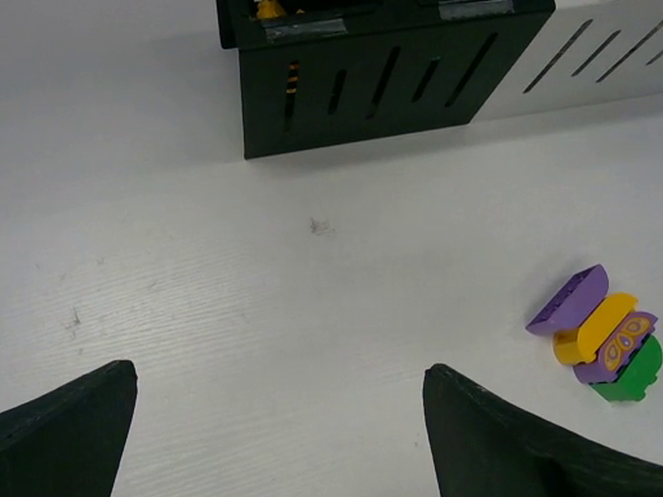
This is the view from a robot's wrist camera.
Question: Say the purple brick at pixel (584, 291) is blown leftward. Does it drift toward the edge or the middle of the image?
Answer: The middle

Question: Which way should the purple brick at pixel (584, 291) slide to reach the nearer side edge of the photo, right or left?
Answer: Right

